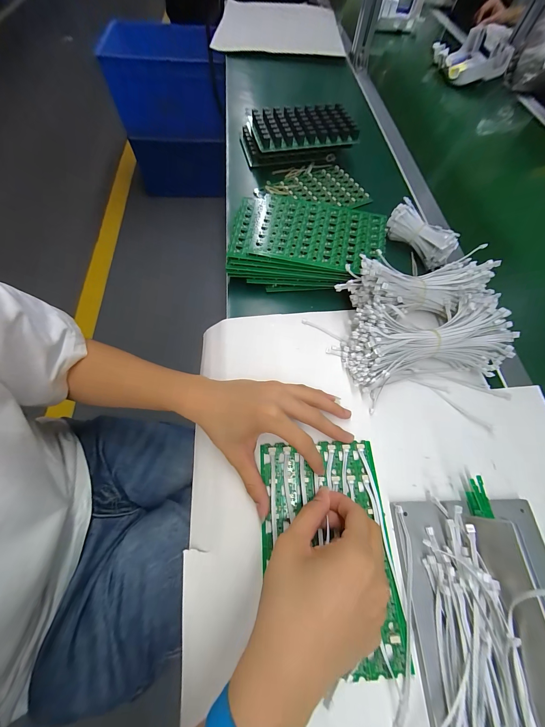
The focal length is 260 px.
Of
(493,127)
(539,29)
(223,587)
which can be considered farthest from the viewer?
(493,127)

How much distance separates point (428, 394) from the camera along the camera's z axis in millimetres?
314

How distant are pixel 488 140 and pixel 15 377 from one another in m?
1.328

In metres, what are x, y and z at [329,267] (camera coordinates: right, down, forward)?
(0.075, -0.126, 0.339)

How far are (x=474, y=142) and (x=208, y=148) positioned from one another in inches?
43.64

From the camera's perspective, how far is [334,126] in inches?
18.61

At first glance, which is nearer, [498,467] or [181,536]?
[498,467]

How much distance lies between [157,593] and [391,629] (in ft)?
0.811

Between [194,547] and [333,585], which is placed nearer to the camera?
[333,585]

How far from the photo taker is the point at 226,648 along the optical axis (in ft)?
0.702

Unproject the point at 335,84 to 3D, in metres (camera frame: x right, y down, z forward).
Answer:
(0.172, -0.762, 0.703)

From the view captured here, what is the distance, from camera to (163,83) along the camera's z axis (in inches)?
41.59

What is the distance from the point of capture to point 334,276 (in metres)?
0.348

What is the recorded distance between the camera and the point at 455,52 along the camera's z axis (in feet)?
2.217

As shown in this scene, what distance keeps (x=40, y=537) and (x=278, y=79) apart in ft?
3.762

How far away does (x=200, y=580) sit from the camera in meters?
0.245

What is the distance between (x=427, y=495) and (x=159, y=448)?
36.9 cm

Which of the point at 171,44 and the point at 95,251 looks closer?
the point at 171,44

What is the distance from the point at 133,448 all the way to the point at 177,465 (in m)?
0.073

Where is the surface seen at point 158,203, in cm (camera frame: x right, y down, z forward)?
(-69.4, -97.6, 156.7)

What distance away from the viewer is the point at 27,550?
25.0 cm

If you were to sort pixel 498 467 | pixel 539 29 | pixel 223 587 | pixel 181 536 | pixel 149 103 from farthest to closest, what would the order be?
1. pixel 149 103
2. pixel 539 29
3. pixel 181 536
4. pixel 498 467
5. pixel 223 587

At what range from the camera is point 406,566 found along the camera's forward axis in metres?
0.236
